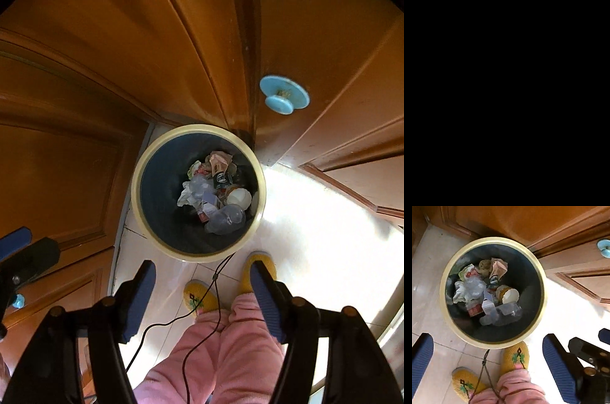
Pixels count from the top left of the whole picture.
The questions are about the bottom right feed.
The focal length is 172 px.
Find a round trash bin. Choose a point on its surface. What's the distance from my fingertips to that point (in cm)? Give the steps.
Where the fingertips would meet: at (485, 336), depth: about 13.1 cm
Round trash bin: at (538, 270), depth: about 37.1 cm
Forward = object depth - fingertip depth = 37.1 - 13.1 = 24.0 cm
Right of the fingertips: about 11.9 cm
Down from the fingertips: about -8.2 cm
Straight-line distance = sqrt(forward^2 + right^2 + down^2) = sqrt(24.0^2 + 11.9^2 + (-8.2)^2) = 28.0 cm
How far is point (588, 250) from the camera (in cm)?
23.8
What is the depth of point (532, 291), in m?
0.421
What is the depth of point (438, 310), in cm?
55.2
